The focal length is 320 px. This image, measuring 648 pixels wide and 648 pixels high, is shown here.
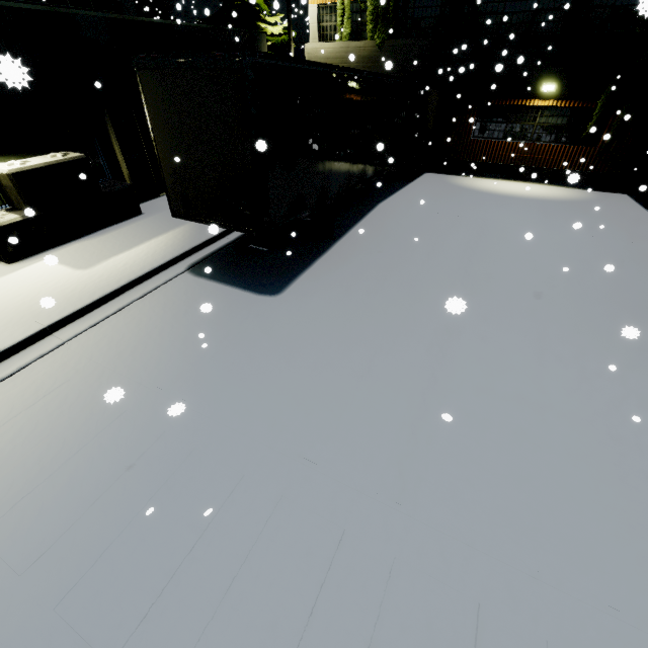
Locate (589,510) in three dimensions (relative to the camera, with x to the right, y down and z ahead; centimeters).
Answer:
(308, 217, 376)

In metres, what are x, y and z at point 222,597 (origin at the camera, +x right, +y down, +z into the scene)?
(-1.00, 2.68, 3.18)

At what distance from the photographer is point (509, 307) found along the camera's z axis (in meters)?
6.94

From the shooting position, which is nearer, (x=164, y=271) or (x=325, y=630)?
(x=325, y=630)

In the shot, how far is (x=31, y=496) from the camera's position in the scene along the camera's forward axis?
3945 mm

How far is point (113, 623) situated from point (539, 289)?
9.00 metres

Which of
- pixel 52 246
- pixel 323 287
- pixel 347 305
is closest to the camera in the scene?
pixel 347 305

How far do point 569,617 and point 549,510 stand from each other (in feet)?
3.19

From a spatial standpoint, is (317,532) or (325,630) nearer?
(325,630)

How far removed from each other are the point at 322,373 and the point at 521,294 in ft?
16.7

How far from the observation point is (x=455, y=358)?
5.72 m

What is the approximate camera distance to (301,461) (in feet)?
14.0

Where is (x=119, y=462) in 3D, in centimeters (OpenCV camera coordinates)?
(-269, 182, 427)

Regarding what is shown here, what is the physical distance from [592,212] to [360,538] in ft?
47.6

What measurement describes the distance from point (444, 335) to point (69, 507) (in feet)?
20.2

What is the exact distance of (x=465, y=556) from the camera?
342cm

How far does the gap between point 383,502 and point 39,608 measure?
3.57 metres

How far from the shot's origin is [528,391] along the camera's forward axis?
5.15m

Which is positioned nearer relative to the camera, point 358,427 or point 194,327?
point 358,427

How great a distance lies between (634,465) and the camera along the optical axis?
4199 mm

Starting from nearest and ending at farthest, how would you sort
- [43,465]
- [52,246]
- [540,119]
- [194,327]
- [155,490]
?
[155,490]
[43,465]
[194,327]
[52,246]
[540,119]

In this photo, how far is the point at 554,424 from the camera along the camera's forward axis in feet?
15.3

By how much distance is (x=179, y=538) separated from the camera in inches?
141
